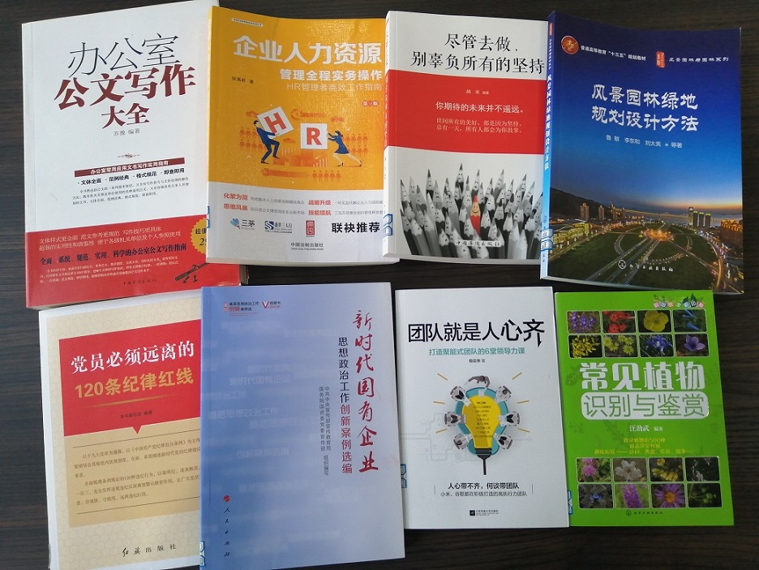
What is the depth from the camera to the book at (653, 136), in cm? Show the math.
Edges: (641, 29), (641, 289)
Real size parallel to the image plane ≈ 25.0 cm
Size in pixels = 289 - 29 = 260 px
Focal length ≈ 570 px
Depth = focal length × real size / size in pixels = 570 × 25.0 / 260 = 54.8 cm
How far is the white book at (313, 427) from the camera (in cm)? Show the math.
Edges: (306, 284), (304, 567)
Real size parallel to the image plane ≈ 25.1 cm
Size in pixels = √((306 - 304)² + (567 - 284)²) = 283 px
Depth = focal length × real size / size in pixels = 570 × 25.1 / 283 = 50.6 cm
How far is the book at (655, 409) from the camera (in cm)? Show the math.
Edges: (644, 291), (644, 526)
Real size parallel to the image plane ≈ 21.6 cm
Size in pixels = 526 - 291 = 235 px
Depth = focal length × real size / size in pixels = 570 × 21.6 / 235 = 52.4 cm
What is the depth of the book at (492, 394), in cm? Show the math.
Edges: (482, 288), (482, 528)
Real size parallel to the image plane ≈ 21.8 cm
Size in pixels = 528 - 288 = 240 px
Depth = focal length × real size / size in pixels = 570 × 21.8 / 240 = 51.8 cm
